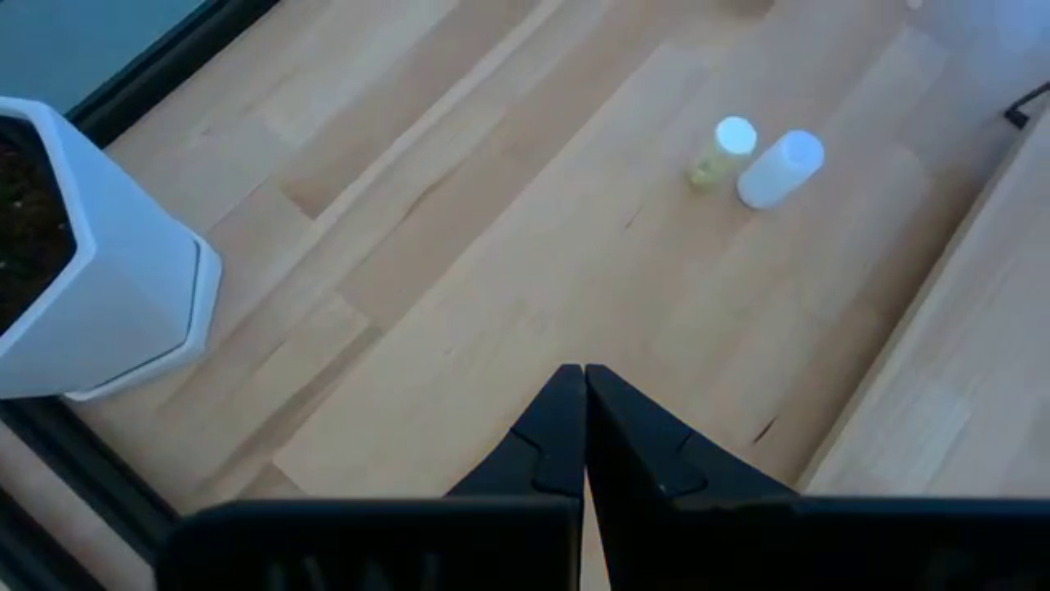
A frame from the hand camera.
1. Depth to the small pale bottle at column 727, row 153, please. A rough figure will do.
344 mm.
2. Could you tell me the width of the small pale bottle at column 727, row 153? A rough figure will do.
28 mm.
